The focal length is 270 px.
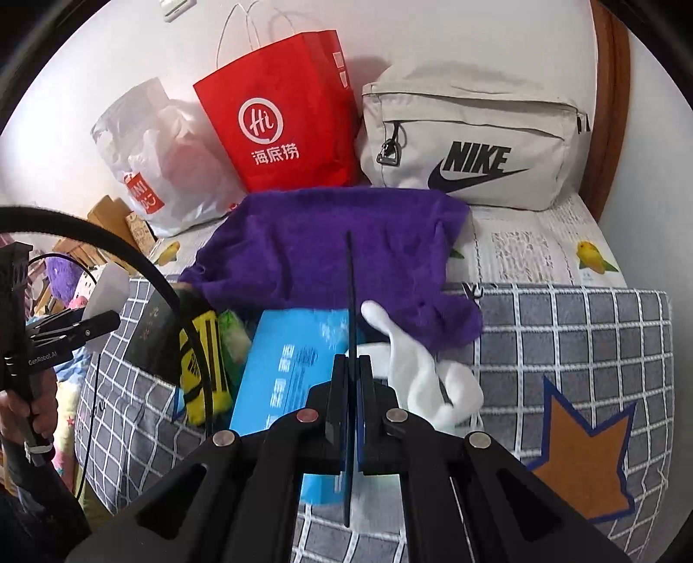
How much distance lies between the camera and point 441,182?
12.54 inches

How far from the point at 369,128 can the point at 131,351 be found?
44.2cm

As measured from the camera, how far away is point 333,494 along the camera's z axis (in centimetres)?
14.3

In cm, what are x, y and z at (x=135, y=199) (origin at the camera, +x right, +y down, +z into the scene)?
(-45.5, -19.9, 39.4)

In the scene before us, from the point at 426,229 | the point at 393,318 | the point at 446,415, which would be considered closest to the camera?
the point at 446,415

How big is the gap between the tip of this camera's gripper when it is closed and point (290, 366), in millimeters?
80

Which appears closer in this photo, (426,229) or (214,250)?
(426,229)

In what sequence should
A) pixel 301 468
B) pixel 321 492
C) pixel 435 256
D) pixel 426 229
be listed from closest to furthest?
pixel 301 468, pixel 321 492, pixel 435 256, pixel 426 229

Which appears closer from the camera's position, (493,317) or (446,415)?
(446,415)

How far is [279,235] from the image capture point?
38.0 centimetres

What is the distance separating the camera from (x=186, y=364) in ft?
0.755

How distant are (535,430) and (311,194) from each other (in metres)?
0.412

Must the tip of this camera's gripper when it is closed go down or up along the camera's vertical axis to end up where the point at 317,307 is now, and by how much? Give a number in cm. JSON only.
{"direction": "up", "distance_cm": 2.3}

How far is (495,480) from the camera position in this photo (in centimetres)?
4.5

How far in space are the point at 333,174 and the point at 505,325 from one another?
12.98 inches

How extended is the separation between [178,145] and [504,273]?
0.554 m

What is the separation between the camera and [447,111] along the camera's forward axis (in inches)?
10.47

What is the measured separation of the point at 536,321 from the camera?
0.215 m

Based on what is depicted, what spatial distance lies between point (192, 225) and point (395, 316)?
18.25 inches

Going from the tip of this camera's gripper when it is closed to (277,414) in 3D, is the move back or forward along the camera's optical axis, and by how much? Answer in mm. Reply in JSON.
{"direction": "forward", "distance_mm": 41}

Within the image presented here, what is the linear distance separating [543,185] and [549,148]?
57 millimetres

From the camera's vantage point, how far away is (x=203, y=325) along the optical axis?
0.234m

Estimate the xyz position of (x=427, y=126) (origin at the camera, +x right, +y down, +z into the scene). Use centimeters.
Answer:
(9.6, -21.6, 28.3)

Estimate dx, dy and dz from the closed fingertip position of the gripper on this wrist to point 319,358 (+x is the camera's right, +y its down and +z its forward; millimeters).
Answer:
(-25, 11, 62)

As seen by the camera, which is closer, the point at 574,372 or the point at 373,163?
the point at 574,372

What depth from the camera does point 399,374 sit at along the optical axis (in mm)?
170

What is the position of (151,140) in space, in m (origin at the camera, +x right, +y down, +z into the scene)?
(-0.345, -0.264, 0.301)
